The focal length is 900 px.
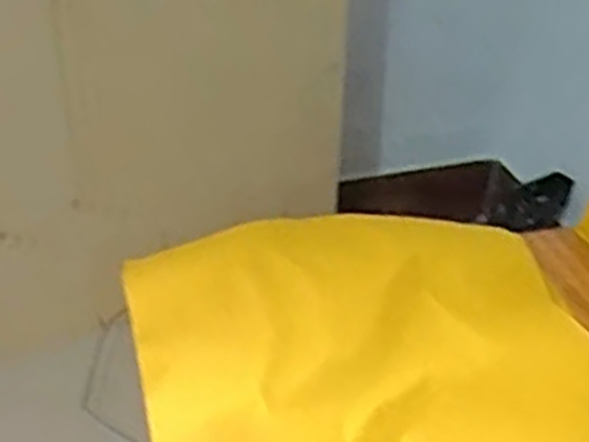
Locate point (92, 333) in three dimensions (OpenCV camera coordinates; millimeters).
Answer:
(-266, 148, 1177)

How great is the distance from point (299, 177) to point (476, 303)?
641 mm

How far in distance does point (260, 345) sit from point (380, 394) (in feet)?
0.270

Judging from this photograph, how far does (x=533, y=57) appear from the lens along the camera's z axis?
4.780 ft

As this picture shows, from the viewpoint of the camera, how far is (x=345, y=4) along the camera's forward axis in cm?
114.9

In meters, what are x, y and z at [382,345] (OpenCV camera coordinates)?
(0.058, 0.082, 0.596)

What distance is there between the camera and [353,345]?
23.25 inches

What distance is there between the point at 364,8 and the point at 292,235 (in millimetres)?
656

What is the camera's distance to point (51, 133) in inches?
42.41

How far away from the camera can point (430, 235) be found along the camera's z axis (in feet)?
2.343

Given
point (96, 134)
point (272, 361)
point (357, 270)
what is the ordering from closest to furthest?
1. point (272, 361)
2. point (357, 270)
3. point (96, 134)

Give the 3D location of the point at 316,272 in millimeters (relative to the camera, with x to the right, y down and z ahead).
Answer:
(16, 37, 649)

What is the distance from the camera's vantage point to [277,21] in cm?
112.5

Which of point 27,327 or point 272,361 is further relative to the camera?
point 27,327

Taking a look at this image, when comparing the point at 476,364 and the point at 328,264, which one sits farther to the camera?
the point at 328,264

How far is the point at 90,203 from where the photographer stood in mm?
1140

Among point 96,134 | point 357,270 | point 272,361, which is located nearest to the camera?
point 272,361

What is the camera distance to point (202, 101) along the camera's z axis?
1131 mm

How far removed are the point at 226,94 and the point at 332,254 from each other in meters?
0.514

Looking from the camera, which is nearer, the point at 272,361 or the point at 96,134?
the point at 272,361

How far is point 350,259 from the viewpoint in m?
0.669

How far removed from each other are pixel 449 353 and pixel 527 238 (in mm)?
161

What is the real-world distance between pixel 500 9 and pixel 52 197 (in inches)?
29.07
